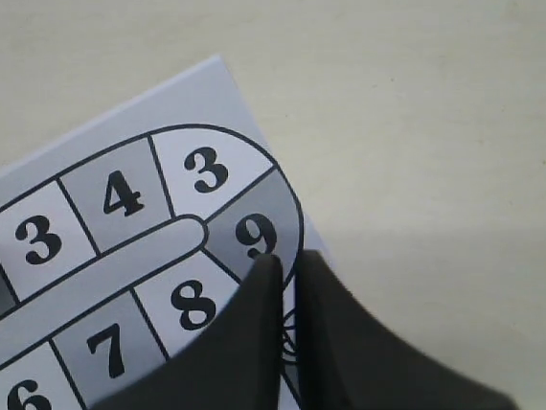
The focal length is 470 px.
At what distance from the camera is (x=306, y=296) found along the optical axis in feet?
0.308

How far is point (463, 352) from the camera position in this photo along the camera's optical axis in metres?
0.239

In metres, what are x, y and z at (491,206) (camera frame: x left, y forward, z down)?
(-0.111, 0.242, 0.001)

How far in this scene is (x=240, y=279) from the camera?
0.240 meters

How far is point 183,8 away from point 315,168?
0.111 m

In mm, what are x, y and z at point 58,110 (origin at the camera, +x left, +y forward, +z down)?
(111, 244, -49)

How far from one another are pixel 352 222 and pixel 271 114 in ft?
0.228

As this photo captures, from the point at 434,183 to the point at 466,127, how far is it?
1.33 inches

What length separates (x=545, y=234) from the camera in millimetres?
242

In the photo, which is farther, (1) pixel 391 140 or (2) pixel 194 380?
(1) pixel 391 140

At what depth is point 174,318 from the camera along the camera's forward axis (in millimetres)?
239

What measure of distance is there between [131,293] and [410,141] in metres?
0.161

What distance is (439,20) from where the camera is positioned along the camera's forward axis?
24.7cm

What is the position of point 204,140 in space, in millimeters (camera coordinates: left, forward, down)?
(36, 243, -34)

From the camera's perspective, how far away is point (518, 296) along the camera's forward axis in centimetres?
24.0

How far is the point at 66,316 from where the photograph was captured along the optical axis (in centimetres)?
23.9

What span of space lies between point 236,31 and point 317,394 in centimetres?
21.1

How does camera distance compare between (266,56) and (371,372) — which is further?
(266,56)

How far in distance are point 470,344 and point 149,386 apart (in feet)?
0.704

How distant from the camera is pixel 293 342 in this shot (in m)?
0.239
